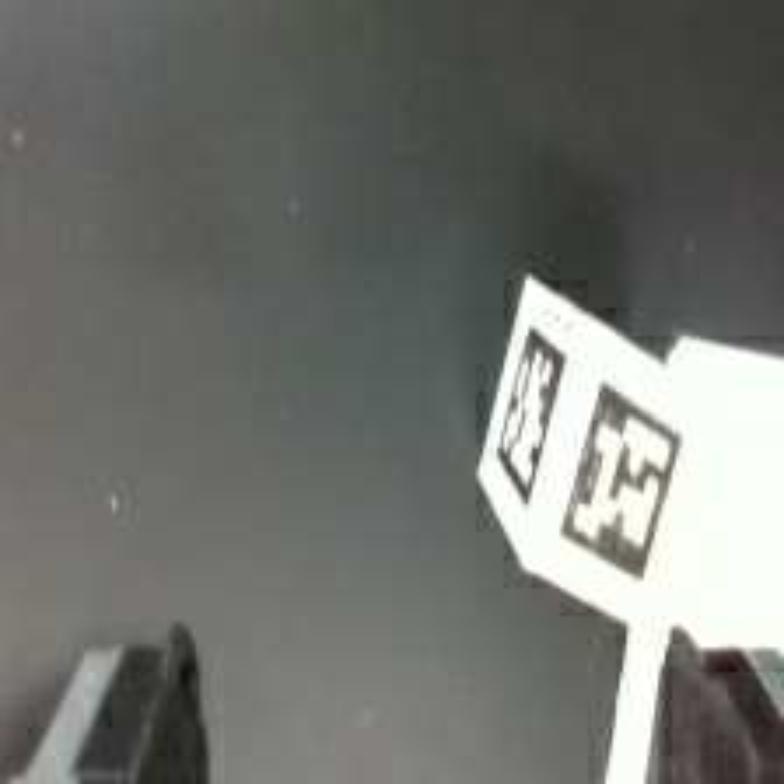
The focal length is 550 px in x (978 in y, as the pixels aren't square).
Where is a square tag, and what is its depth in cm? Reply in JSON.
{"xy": [579, 467], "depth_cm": 10.9}
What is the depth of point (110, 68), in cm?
11.3
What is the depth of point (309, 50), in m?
0.118
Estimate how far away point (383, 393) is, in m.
0.131
